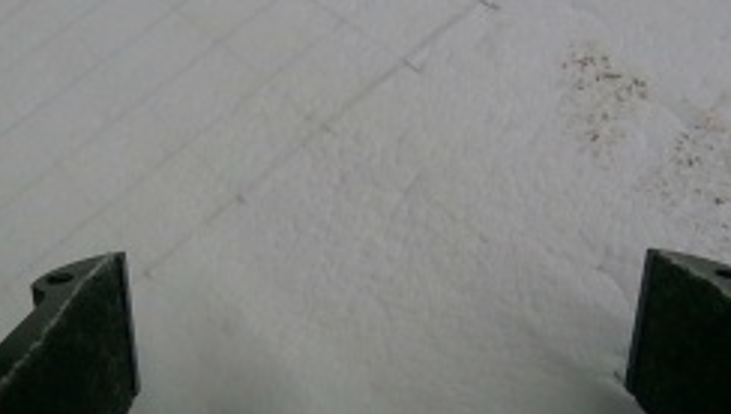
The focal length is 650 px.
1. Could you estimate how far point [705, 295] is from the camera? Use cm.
7.9
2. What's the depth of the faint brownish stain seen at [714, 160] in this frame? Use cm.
12.3
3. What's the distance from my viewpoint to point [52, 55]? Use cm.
16.5
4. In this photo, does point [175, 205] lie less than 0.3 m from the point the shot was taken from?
Yes
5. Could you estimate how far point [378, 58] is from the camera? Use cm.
14.8
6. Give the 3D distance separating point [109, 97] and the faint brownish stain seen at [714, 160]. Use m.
0.128
